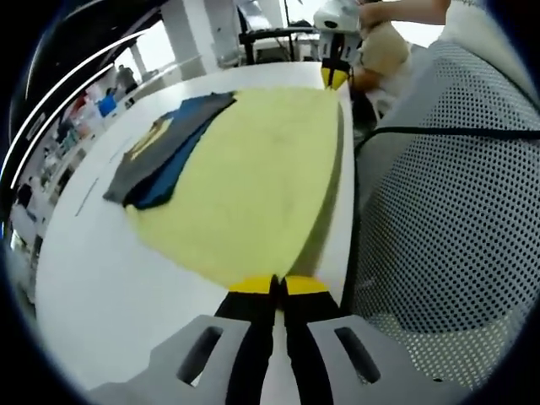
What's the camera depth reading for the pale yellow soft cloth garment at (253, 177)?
Roughly 18.4 cm.
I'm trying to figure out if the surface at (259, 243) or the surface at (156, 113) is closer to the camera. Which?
The surface at (259, 243).
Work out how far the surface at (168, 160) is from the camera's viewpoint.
Roughly 23.1 cm.
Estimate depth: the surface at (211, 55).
Roughly 280.3 cm.
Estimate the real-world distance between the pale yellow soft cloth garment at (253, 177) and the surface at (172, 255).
Roughly 11.4 cm.
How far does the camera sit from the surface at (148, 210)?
Roughly 17.8 cm.
